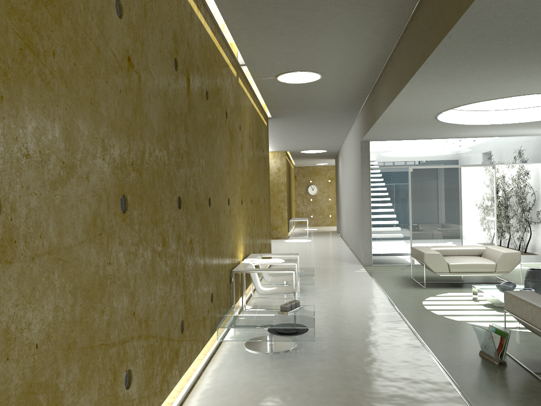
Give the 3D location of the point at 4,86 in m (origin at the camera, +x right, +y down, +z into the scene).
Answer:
(-0.84, -0.37, 1.48)

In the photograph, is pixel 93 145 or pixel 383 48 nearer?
pixel 93 145

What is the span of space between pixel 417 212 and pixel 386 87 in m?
4.28

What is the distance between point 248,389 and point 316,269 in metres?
6.27

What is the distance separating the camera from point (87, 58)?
2039 millimetres

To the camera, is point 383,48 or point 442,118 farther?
point 442,118

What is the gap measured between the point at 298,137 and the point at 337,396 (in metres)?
10.9

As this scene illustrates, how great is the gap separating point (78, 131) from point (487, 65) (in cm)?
399

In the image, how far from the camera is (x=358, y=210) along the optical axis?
429 inches

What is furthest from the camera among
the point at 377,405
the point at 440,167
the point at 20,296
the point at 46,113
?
the point at 440,167

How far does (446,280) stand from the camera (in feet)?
26.5

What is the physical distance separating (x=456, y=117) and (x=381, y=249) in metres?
3.37

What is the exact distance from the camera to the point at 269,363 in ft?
13.7

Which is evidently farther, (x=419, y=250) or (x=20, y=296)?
(x=419, y=250)

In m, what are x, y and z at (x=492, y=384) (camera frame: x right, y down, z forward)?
(1.71, 1.39, 3.61)

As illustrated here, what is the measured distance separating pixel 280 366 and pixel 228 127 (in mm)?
2756

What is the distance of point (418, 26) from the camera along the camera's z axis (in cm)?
455

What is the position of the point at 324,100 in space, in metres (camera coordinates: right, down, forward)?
(1.01, -1.91, 8.78)

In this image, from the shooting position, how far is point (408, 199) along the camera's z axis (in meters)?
10.1

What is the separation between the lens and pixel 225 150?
5.28m

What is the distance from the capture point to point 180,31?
3.52m

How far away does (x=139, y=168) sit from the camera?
2621 millimetres

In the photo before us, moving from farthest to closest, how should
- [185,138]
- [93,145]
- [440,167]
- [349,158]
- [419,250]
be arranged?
[349,158]
[440,167]
[419,250]
[185,138]
[93,145]
